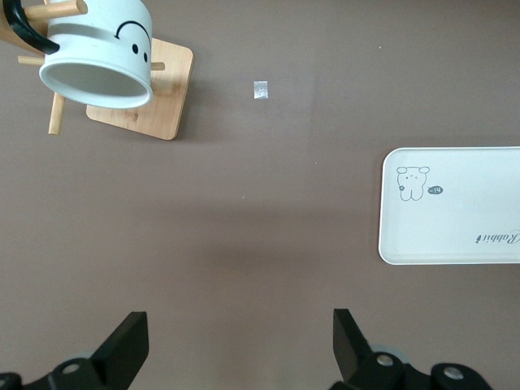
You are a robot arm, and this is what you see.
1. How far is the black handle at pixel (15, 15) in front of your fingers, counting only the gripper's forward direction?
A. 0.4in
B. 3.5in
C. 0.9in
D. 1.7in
B
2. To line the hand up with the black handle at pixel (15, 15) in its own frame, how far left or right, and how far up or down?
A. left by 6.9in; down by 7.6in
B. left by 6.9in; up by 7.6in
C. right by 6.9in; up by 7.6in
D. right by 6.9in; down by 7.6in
B
